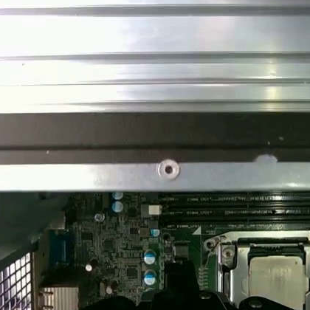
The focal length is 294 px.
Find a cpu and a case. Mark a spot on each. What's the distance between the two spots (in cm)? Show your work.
Cpu: at (281, 276), depth ≈ 20.9 cm
Case: at (164, 169), depth ≈ 6.9 cm
Difference across the image ≈ 11.8 cm
Depth difference = 20.9 − 6.9 = 14.0 cm
Straight-line distance = √(difference across the image² + depth difference²) = √(11.8² + 14.0²) = 18.3 cm
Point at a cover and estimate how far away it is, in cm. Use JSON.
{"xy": [223, 255], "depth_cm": 21.0}
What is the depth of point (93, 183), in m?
0.069
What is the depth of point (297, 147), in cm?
6.8
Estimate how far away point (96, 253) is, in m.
0.217
